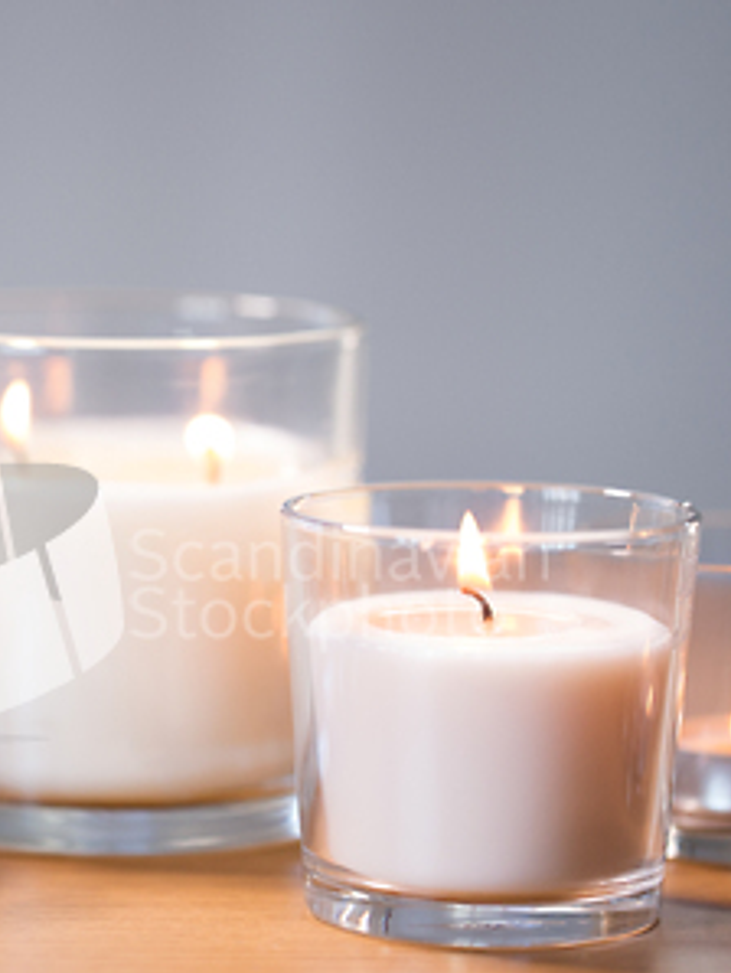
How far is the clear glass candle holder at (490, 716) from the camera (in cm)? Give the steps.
Edge pixels: (490, 482), (490, 949)
Actual span ≈ 9.0 cm
Span in the image = 949 - 482 = 467 px
Focal length ≈ 3990 px
Depth = focal length * actual span / span in the image = 3990 * 9.0 / 467 = 76.9 cm
